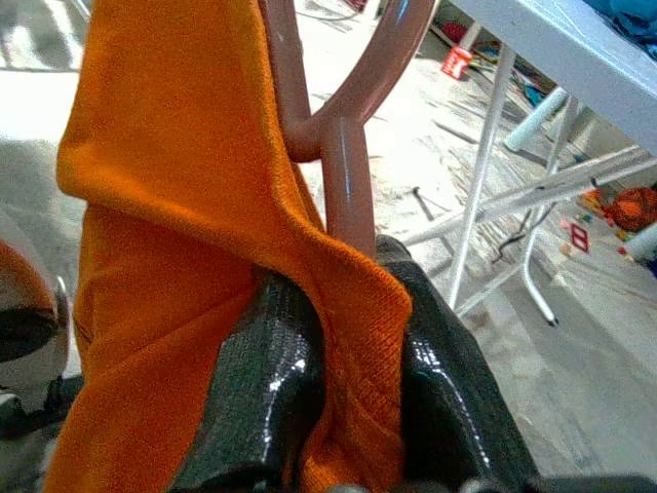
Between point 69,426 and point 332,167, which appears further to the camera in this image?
point 69,426

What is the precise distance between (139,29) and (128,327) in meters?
0.084

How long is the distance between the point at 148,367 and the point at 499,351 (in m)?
1.093

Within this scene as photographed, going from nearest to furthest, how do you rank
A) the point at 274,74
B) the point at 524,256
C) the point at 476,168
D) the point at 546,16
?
1. the point at 274,74
2. the point at 546,16
3. the point at 476,168
4. the point at 524,256

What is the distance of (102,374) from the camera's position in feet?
0.326

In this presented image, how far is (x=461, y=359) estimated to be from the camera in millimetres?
57

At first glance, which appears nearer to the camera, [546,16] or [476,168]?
[546,16]

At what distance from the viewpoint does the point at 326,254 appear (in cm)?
6.0

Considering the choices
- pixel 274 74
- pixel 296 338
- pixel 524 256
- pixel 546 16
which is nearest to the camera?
pixel 296 338

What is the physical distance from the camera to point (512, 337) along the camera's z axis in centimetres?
109.1

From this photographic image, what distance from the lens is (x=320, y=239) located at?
6.0 centimetres

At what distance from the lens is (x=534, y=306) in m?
1.194

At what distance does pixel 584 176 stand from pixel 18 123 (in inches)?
47.82

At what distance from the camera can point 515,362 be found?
1043 millimetres

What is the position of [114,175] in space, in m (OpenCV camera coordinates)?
(-0.057, -0.018, 0.111)

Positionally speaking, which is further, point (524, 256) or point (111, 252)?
point (524, 256)

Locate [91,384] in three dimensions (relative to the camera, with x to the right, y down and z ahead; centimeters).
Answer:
(-5.5, 3.4, 9.7)

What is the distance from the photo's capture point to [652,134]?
0.397 meters

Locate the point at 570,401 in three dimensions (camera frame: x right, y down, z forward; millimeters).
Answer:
(603, 394, 1022)

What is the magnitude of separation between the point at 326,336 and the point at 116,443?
6.4cm

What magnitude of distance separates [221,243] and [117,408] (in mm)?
47

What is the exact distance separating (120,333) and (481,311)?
1123 mm

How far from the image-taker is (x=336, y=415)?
0.062 meters
